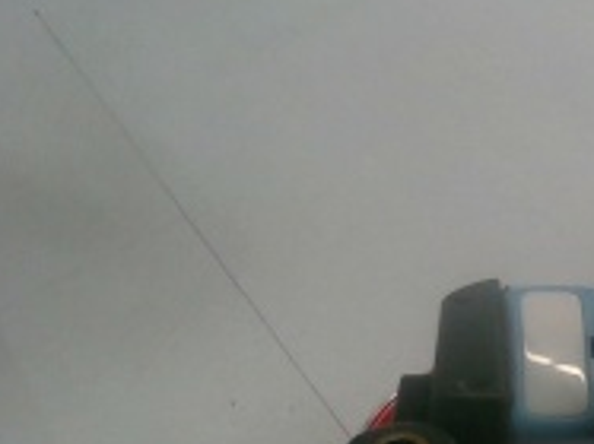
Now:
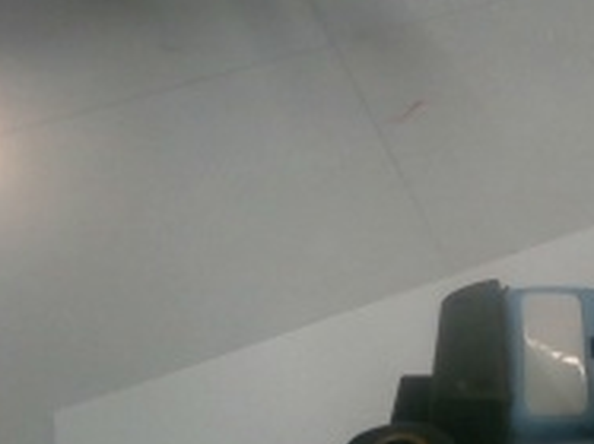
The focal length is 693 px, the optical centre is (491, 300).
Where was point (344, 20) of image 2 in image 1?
out of view
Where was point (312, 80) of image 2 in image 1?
out of view
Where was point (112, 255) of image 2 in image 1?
out of view
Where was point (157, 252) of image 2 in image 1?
out of view
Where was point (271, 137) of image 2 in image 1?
out of view
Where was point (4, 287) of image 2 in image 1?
out of view
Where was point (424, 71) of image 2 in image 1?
out of view
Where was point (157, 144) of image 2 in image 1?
out of view
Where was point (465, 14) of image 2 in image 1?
[48, 290]
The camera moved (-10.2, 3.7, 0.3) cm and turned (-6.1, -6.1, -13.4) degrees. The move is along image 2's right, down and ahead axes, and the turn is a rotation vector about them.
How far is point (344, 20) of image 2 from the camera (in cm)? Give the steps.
Same point in image 1: out of view, so can't triangulate
Depth: about 22.5 cm
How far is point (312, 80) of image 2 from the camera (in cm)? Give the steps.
Same point in image 1: out of view, so can't triangulate
Depth: about 20.9 cm
